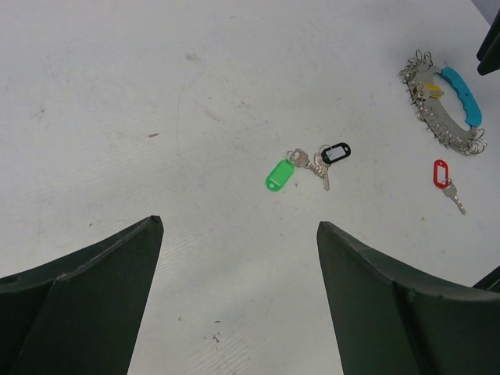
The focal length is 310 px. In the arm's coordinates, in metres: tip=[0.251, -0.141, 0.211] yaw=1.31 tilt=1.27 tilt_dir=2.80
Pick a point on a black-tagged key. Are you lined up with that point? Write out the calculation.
Black-tagged key: pixel (332, 154)
Where the gripper would land, going straight down: (198, 271)
Gap right in the image ≈ 0.167 m
Gap up in the image ≈ 0.161 m
Image right, in the arm's axes = (cos(yaw), sin(yaw)) = (cos(1.31), sin(1.31)) = (0.258, 0.966)
Image up, in the arm's axes = (-sin(yaw), cos(yaw)) = (-0.966, 0.258)
Move = gap right × image right + gap up × image up = 0.167 × (0.258, 0.966) + 0.161 × (-0.966, 0.258) = (-0.112, 0.203) m
New position = tip + move = (0.251, -0.141) + (-0.112, 0.203) = (0.139, 0.062) m
Length of the move = √((-0.112)² + 0.203²) = 0.232 m
Lined up (within 0.02 m)? 0.232 ≥ 0.02, so no
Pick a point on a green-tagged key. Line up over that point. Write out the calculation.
Green-tagged key: pixel (283, 169)
Where the gripper would land, going straight down: (198, 271)
Gap right in the image ≈ 0.097 m
Gap up in the image ≈ 0.128 m
Image right, in the arm's axes = (cos(yaw), sin(yaw)) = (cos(1.31), sin(1.31)) = (0.258, 0.966)
Image up, in the arm's axes = (-sin(yaw), cos(yaw)) = (-0.966, 0.258)
Move = gap right × image right + gap up × image up = 0.097 × (0.258, 0.966) + 0.128 × (-0.966, 0.258) = (-0.099, 0.127) m
New position = tip + move = (0.251, -0.141) + (-0.099, 0.127) = (0.152, -0.014) m
Length of the move = √((-0.099)² + 0.127²) = 0.161 m
Lined up already (within 0.02 m)? 0.161 ≥ 0.02, so no
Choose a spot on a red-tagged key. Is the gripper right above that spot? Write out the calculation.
Red-tagged key: pixel (441, 179)
Where the gripper would land, going straight down: (198, 271)
Gap right in the image ≈ 0.347 m
Gap up in the image ≈ 0.145 m
Image right, in the arm's axes = (cos(yaw), sin(yaw)) = (cos(1.31), sin(1.31)) = (0.258, 0.966)
Image up, in the arm's axes = (-sin(yaw), cos(yaw)) = (-0.966, 0.258)
Move = gap right × image right + gap up × image up = 0.347 × (0.258, 0.966) + 0.145 × (-0.966, 0.258) = (-0.051, 0.373) m
New position = tip + move = (0.251, -0.141) + (-0.051, 0.373) = (0.200, 0.232) m
Length of the move = √((-0.051)² + 0.373²) = 0.376 m
Lined up (within 0.02 m)? 0.376 ≥ 0.02, so no
